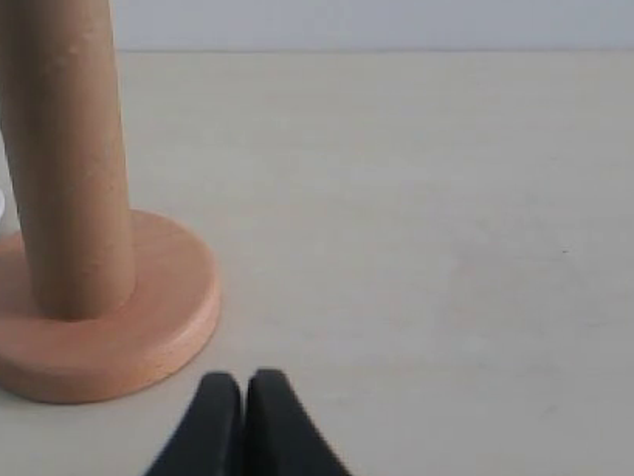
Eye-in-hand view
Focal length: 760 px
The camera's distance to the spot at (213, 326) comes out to 37.6 centimetres.
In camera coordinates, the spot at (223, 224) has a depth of 45.5 centimetres.
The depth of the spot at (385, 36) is 66.1 centimetres.
